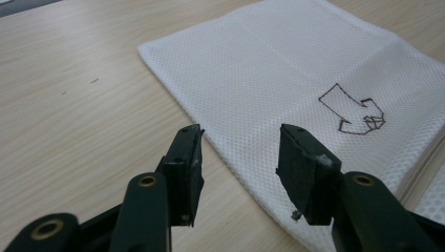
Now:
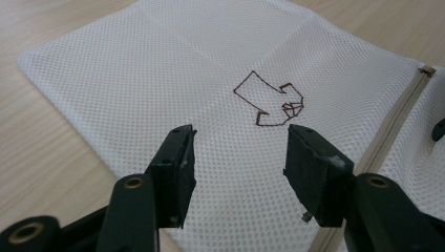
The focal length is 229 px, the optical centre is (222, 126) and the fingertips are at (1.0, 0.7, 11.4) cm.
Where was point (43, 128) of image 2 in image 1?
[157, 107]
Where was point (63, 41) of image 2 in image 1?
[173, 38]
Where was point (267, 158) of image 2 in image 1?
[349, 159]
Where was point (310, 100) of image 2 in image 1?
[390, 116]
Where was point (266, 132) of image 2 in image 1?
[348, 139]
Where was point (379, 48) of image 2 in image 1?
out of view
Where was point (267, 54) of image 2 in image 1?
[350, 69]
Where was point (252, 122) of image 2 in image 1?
[335, 127]
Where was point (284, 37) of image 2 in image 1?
[366, 56]
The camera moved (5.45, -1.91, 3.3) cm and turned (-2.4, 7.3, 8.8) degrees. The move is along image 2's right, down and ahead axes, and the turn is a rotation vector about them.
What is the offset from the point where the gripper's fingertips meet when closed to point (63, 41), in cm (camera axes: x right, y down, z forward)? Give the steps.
In image 1: (173, 38)
Lens distortion: small
Corrected for the turn = (173, 38) rotated by (2.4, -7.3, -8.8) degrees = (126, 34)
Parallax in x = 126 - 63 = 63 px
Pixels from centre = 126 - 222 = -96 px
Depth = (focal length * move right - pixels from centre * move ahead) / parallax = (229 * 5.45 - (-96) * 3.3) / 63 = (1248.05 - (-316.8)) / 63 = 1564.85 / 63 = 24.8 cm
Right of the camera: about -17.4 cm
Down from the camera: about -9.3 cm
Offset = (right, down, depth) - fingertips = (-17.4, -9.3, 24.8) - (1.0, 0.7, 11.4) = (-18.4, -10.0, 13.4) cm
Between the fingers? no
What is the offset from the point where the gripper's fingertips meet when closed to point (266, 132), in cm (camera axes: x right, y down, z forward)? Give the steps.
In image 1: (348, 139)
Lens distortion: small
Corrected for the turn = (348, 139) rotated by (2.4, -7.3, -8.8) degrees = (312, 113)
Parallax in x = 312 - 266 = 46 px
Pixels from centre = 312 - 222 = 90 px
Depth = (focal length * move right - pixels from centre * move ahead) / parallax = (229 * 5.45 - 90 * 3.3) / 46 = (1248.05 - 297) / 46 = 951.05 / 46 = 20.7 cm
Right of the camera = (x - centre x) * depth / focal length = (266 - 222) * 20.7 / 229 = 4.0 cm
Down from the camera = (y - centre y) * depth / focal length = (132 - 126) * 20.7 / 229 = 0.5 cm
Offset = (right, down, depth) - fingertips = (4.0, 0.5, 20.7) - (1.0, 0.7, 11.4) = (3.0, -0.2, 9.3) cm
Between the fingers? no
